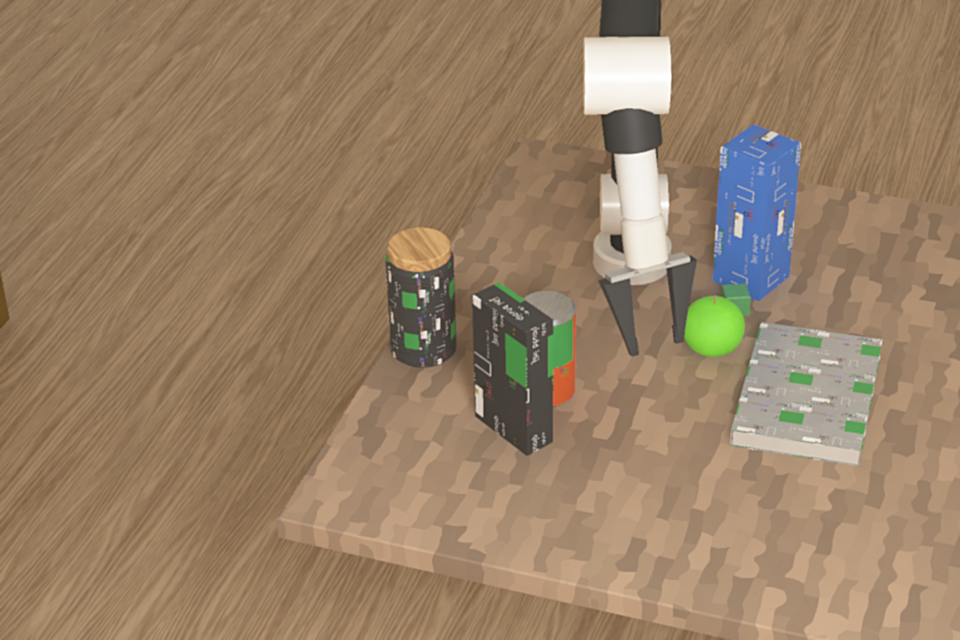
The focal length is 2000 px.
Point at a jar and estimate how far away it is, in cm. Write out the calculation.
Position in the image: (421, 297)
Opposite edges: (418, 228), (424, 367)
Size in the image = sqrt((424 - 418)**2 + (367 - 228)**2) = 139 px
Real size ~ 16.4 cm
Distance from the camera = focal length * real size / size in the image = 2000 * 16.4 / 139 = 236.0 cm
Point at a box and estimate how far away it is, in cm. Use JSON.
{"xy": [513, 368], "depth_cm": 216.3}
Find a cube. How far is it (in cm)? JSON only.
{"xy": [738, 296], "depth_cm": 240.2}
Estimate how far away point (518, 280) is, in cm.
248.9
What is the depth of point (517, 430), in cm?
220.8
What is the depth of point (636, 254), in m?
1.966
